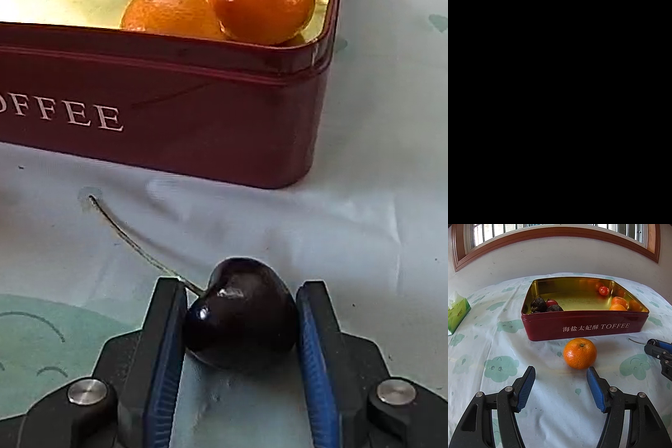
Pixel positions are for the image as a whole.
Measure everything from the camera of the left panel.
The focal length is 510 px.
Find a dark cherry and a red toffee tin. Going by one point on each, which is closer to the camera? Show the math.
Dark cherry: pixel (240, 312), depth ≈ 10.8 cm
Red toffee tin: pixel (78, 111), depth ≈ 14.4 cm
Compare the depths: 10.8 < 14.4
Closer to the camera: dark cherry
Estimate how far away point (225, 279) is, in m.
0.113
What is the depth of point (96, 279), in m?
0.134
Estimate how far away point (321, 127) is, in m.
0.172
